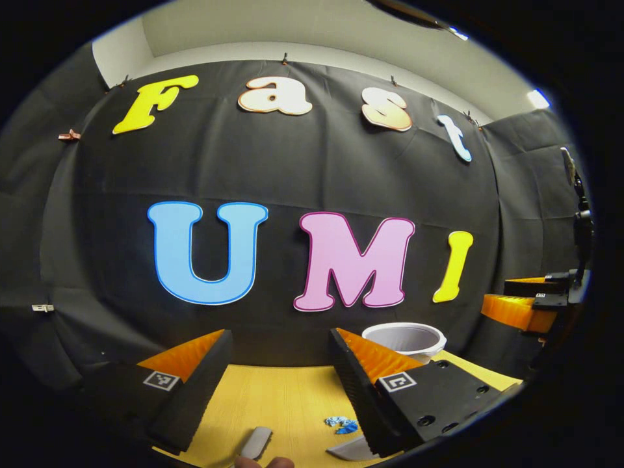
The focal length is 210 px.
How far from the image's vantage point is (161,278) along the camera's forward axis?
0.444 meters

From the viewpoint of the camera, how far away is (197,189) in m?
0.470

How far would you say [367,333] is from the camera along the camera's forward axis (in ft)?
1.657

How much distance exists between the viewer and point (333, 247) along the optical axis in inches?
21.51

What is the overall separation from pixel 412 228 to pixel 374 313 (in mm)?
318

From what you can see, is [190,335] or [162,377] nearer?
[162,377]

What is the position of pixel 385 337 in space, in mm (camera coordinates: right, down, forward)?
(235, 351, 533)

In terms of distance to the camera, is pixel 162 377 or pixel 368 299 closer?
pixel 162 377

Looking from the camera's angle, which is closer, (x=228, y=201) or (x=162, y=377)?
(x=162, y=377)

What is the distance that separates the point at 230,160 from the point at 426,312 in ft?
2.788

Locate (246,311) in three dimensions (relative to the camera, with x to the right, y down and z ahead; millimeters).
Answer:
(-172, 239, 503)

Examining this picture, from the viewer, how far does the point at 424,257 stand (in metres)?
0.610

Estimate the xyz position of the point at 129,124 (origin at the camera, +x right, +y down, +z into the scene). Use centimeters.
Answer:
(-60.6, -45.0, 40.6)

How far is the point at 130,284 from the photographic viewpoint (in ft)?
1.382

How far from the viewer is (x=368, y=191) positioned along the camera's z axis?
0.572m

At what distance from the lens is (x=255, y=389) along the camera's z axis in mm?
446

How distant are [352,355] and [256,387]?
2.005 feet

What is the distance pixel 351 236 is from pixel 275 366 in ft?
1.786

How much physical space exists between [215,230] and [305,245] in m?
0.234

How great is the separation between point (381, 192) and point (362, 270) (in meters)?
0.261

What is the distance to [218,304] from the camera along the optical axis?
0.483 m
